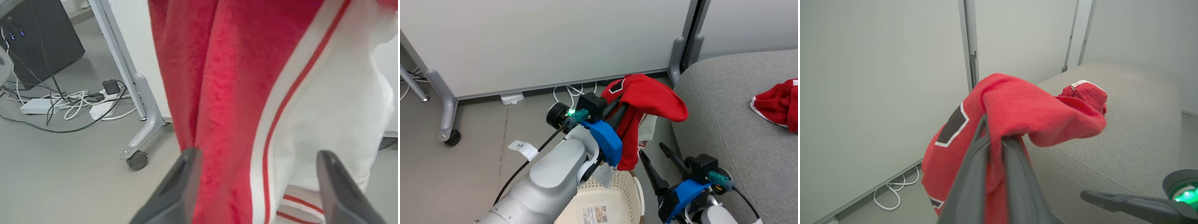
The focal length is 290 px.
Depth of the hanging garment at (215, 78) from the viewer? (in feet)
Depth: 0.4 feet.
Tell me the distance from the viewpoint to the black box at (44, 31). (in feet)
That's 6.1 feet.
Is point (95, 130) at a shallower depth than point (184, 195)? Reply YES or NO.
NO
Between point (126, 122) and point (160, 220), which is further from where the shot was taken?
Point (126, 122) sits farther back.
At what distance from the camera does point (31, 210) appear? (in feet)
About 3.0 feet from the camera.
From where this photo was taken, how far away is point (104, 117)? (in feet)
About 4.3 feet from the camera.
